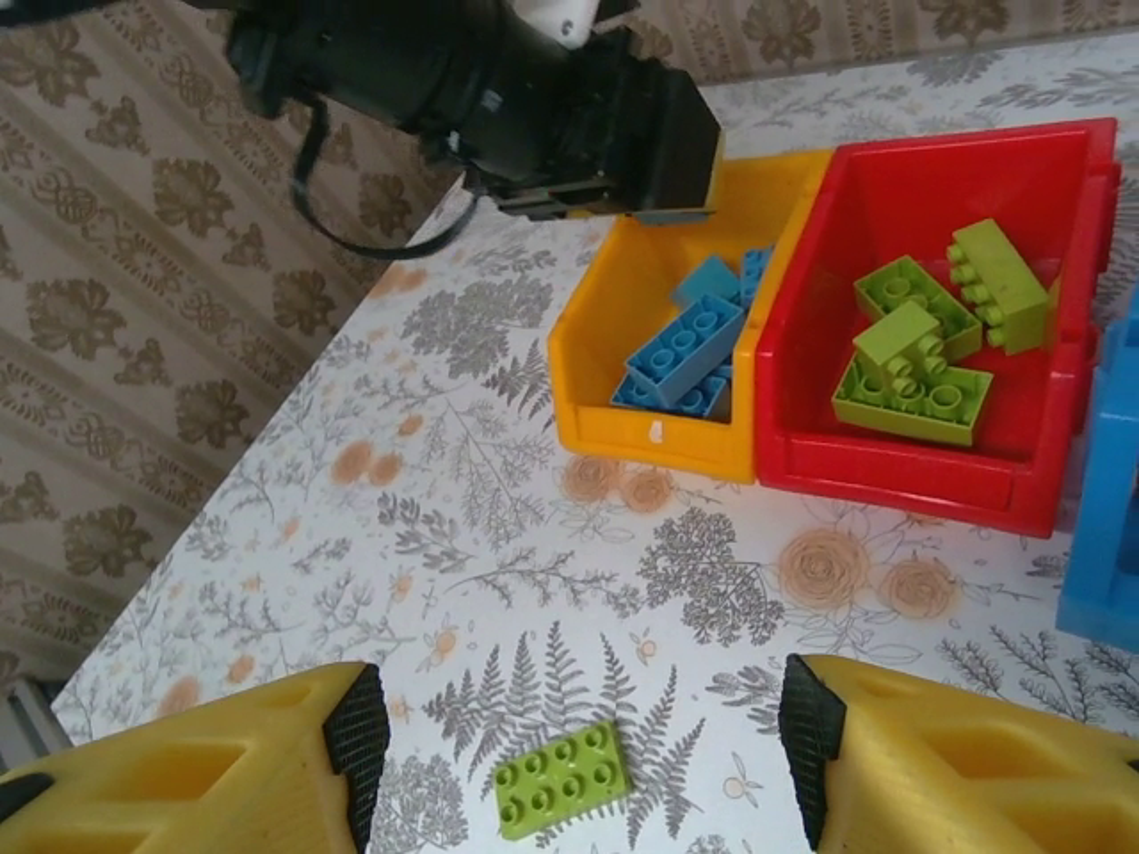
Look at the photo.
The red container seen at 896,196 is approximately 5 in in width.
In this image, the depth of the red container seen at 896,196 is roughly 14 in.
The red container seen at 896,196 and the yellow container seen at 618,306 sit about 6 in from each other.
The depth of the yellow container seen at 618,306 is 16 in.
